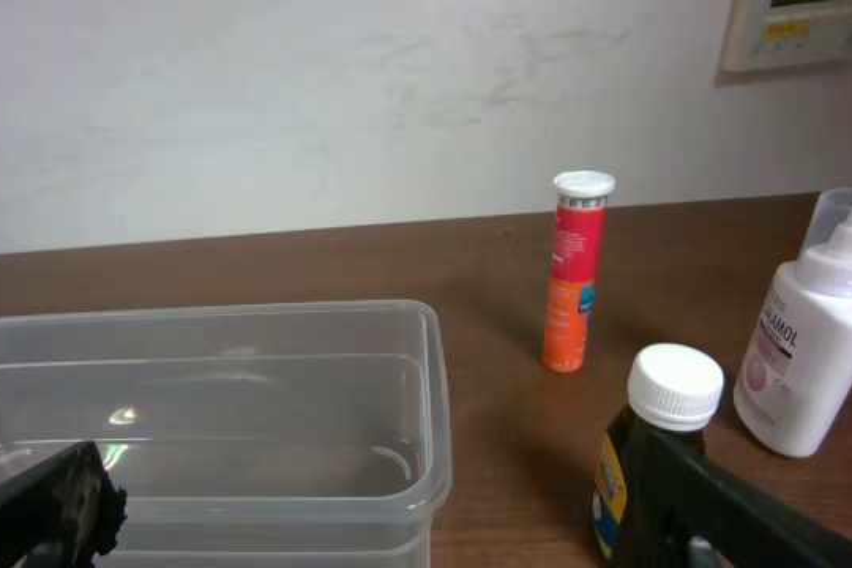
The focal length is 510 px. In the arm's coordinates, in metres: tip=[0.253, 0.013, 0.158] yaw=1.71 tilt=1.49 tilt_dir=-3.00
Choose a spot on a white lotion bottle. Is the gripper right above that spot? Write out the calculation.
White lotion bottle: at (802, 360)
Where the gripper would land: below the picture
Gap right in the picture ≈ 0.217 m
Gap up in the picture ≈ 0.139 m
Picture right, in the arm's axes = (cos(yaw), sin(yaw)) = (cos(1.71), sin(1.71)) = (-0.139, 0.990)
Picture up, in the arm's axes = (-sin(yaw), cos(yaw)) = (-0.990, -0.139)
Move = gap right × picture right + gap up × picture up = 0.217 × (-0.139, 0.990) + 0.139 × (-0.990, -0.139) = (-0.168, 0.196) m
New position = tip + move = (0.253, 0.013) + (-0.168, 0.196) = (0.085, 0.209) m
Length of the move = √((-0.168)² + 0.196²) = 0.258 m
Lined up (within 0.02 m)? 0.258 ≥ 0.02, so no
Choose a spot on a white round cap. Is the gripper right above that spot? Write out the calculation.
White round cap: at (676, 379)
Where the gripper would land: below the picture
Gap right in the picture ≈ 0.115 m
Gap up in the picture ≈ 0.082 m
Picture right, in the arm's axes = (cos(yaw), sin(yaw)) = (cos(1.71), sin(1.71)) = (-0.139, 0.990)
Picture up, in the arm's axes = (-sin(yaw), cos(yaw)) = (-0.990, -0.139)
Move = gap right × picture right + gap up × picture up = 0.115 × (-0.139, 0.990) + 0.082 × (-0.990, -0.139) = (-0.097, 0.102) m
New position = tip + move = (0.253, 0.013) + (-0.097, 0.102) = (0.156, 0.115) m
Length of the move = √((-0.097)² + 0.102²) = 0.141 m
Lined up (within 0.02 m)? 0.141 ≥ 0.02, so no
